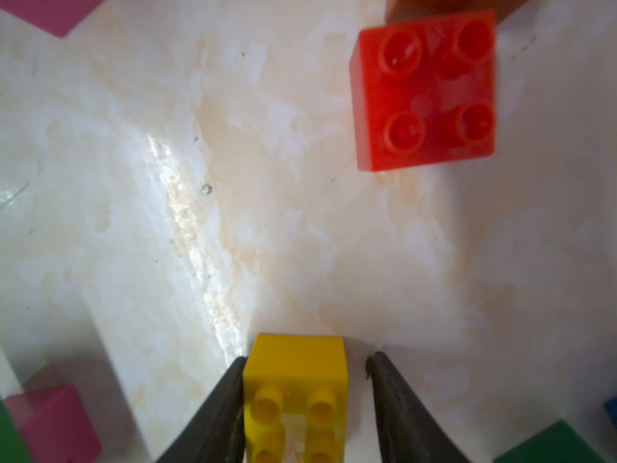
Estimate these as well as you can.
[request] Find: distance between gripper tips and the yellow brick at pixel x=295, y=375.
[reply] 0.018m
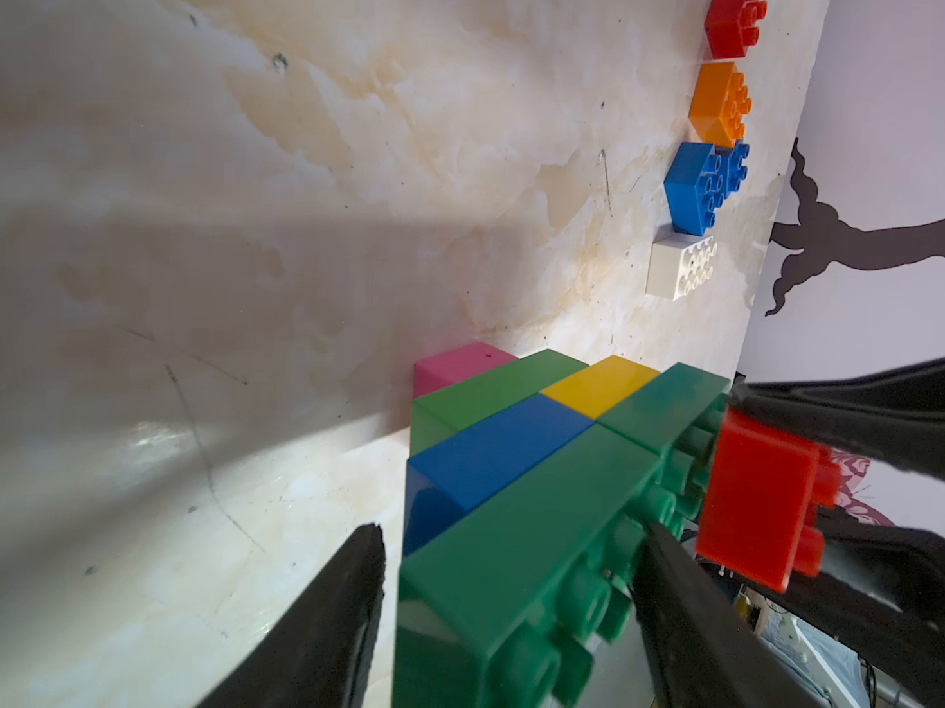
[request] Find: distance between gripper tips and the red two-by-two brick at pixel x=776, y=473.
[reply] 0.062m
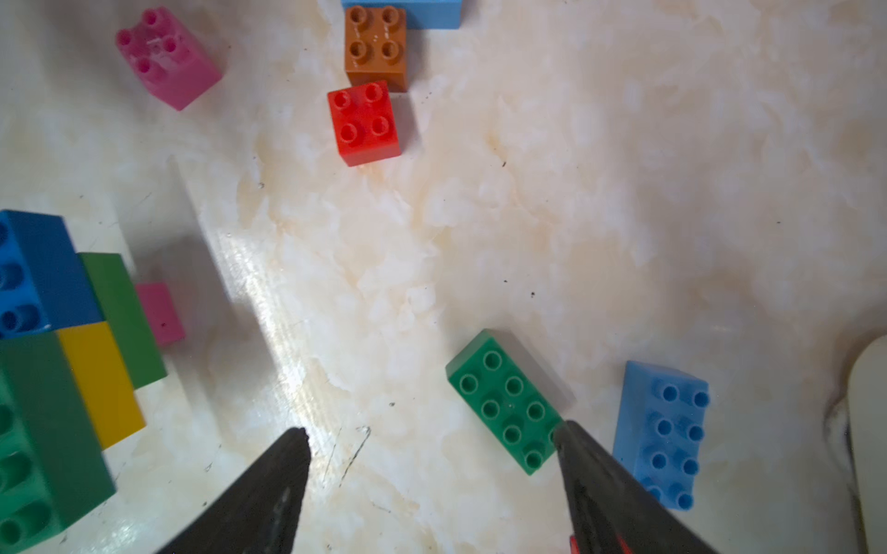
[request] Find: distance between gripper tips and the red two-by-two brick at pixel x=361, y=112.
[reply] 0.150m
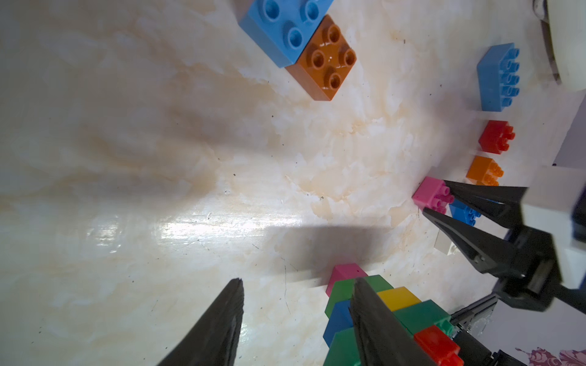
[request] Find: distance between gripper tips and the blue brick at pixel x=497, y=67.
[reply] 0.294m
